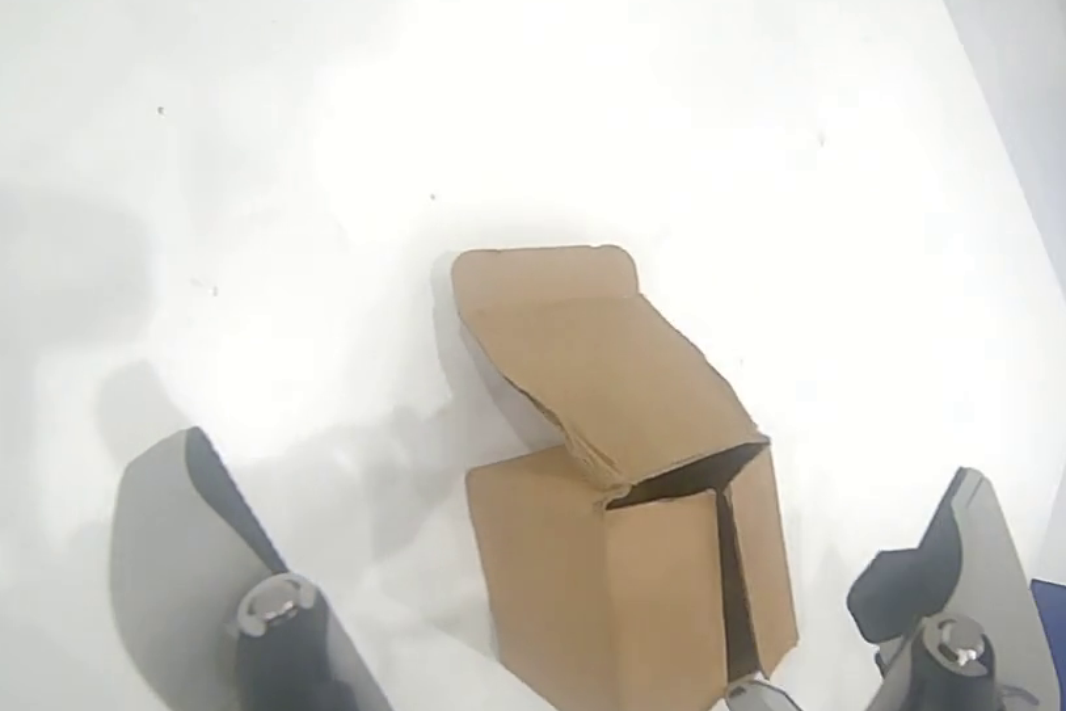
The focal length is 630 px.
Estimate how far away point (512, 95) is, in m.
0.240
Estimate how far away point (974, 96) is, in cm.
44.9
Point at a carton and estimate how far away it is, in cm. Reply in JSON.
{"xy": [622, 590], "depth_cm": 18.1}
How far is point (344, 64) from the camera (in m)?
0.201
